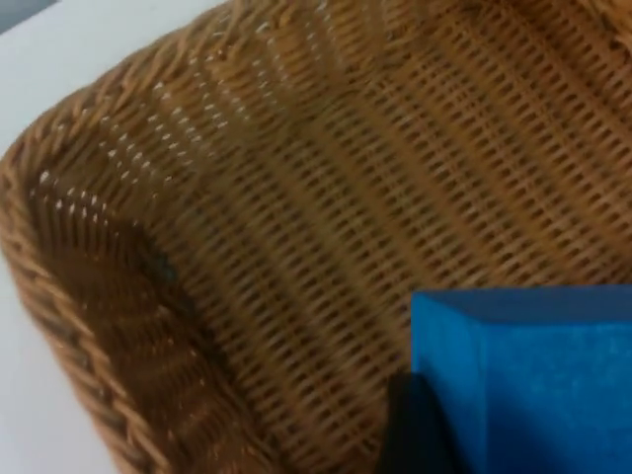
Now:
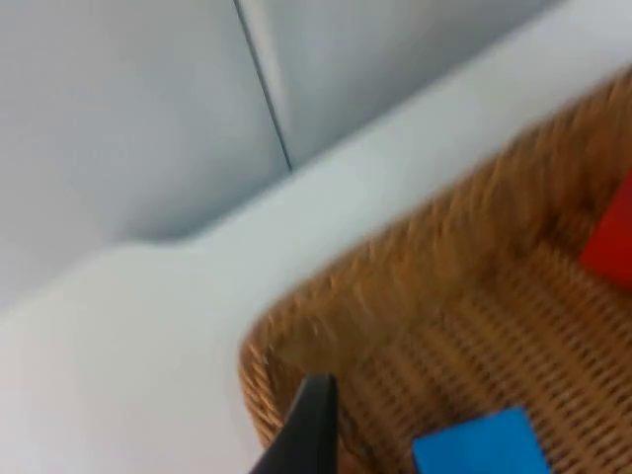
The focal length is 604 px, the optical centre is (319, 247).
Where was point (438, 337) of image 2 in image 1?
[278, 165]
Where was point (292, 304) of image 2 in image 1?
[67, 112]
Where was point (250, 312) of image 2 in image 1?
hidden
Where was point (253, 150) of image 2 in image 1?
out of view
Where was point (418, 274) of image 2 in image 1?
[246, 80]
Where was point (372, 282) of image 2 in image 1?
[181, 88]
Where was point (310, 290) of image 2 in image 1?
[89, 94]
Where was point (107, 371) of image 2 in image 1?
out of view
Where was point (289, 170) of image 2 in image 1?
out of view
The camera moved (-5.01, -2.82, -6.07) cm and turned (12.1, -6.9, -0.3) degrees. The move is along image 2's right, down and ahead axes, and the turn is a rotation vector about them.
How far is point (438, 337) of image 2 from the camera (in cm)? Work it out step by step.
Same point in image 1: (278, 165)
Lens distortion: small
With the camera's turn undone = (278, 165) rotated by (-12.1, 6.9, 0.3) degrees = (351, 293)
Disparity in x = 351 - 438 = -87 px
Pixels from centre = 351 - 319 = 32 px
Depth = (focal length * move right - pixels from centre * move ahead) / disparity = (604 * (-5.01) - 32 * (-6.07)) / (-87) = (-3026.04 - (-194.24)) / (-87) = -2831.8 / (-87) = 32.5 cm
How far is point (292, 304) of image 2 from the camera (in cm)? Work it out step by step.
Same point in image 1: (67, 112)
Lens distortion: small
With the camera's turn undone = (67, 112) rotated by (-12.1, 6.9, 0.3) degrees = (154, 244)
Disparity in x = 154 - 292 = -138 px
Pixels from centre = 154 - 319 = -165 px
Depth = (focal length * move right - pixels from centre * move ahead) / disparity = (604 * (-5.01) - (-165) * (-6.07)) / (-138) = (-3026.04 - 1001.55) / (-138) = -4027.59 / (-138) = 29.2 cm
